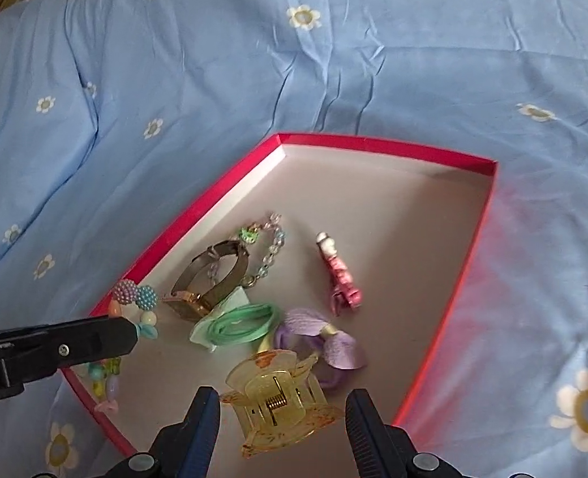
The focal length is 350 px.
Operator: Guess how far pixel (74,243) is from the lens. Round it.
Robot: 40 cm
Operator: Compute the depth of pixel (339,355) in camera coordinates. Round it.
Robot: 16 cm
Operator: Which has the larger depth value, pixel (121,298) or pixel (355,228)?
Robot: pixel (355,228)
